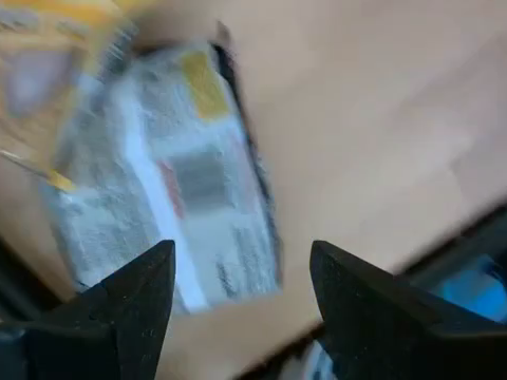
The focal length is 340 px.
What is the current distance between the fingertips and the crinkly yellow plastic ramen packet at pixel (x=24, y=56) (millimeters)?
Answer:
approx 144mm
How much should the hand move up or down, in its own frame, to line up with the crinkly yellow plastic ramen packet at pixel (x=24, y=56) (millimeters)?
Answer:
up: 62mm
